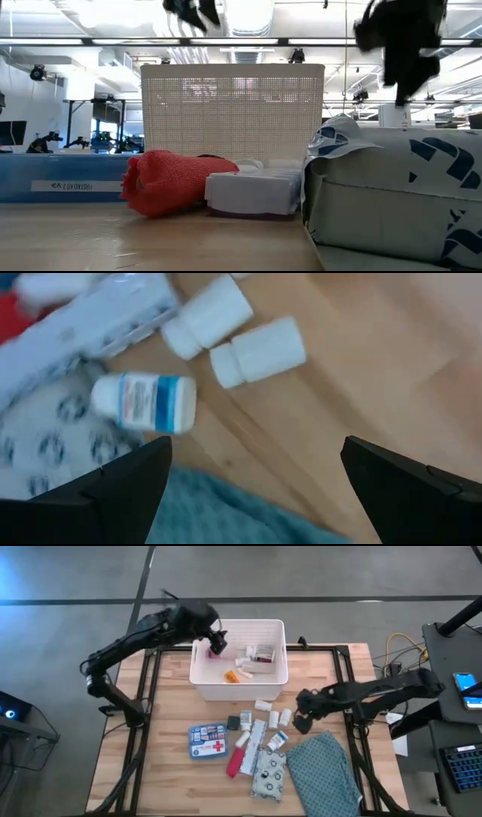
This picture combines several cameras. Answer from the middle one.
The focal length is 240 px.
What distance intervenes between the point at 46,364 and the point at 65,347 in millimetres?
27

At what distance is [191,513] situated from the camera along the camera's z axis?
0.646 feet

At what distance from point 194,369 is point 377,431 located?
0.173 metres

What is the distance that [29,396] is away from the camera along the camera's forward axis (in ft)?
0.688

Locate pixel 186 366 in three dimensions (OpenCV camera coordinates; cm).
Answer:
(-5.1, -4.0, 23.3)

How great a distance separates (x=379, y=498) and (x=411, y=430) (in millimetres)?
154

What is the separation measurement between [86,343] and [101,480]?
205mm

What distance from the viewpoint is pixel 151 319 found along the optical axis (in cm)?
21.1

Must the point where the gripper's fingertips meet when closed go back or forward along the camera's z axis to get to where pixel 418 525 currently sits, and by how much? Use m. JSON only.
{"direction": "back", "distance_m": 0.040}

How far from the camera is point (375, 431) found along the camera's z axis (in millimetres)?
209

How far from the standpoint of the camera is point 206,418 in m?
0.234

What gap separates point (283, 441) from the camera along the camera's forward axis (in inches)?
8.77

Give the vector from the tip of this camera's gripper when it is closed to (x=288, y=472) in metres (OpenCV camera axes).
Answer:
(0.034, 0.040, 0.115)

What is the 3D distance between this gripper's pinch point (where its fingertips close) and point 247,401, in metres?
0.119

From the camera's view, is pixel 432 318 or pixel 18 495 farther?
pixel 18 495

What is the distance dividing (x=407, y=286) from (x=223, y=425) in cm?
19.3

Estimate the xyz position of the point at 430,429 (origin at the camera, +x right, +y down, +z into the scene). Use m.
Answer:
(0.158, 0.017, 0.201)

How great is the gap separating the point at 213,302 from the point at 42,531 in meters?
0.186

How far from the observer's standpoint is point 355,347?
206mm

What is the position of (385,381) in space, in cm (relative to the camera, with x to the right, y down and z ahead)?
(12.2, -2.3, 20.4)

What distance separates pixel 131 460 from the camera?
0.258 feet

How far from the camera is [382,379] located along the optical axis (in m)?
0.204

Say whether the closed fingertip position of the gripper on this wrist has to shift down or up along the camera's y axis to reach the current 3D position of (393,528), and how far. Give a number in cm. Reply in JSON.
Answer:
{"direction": "down", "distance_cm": 2.0}
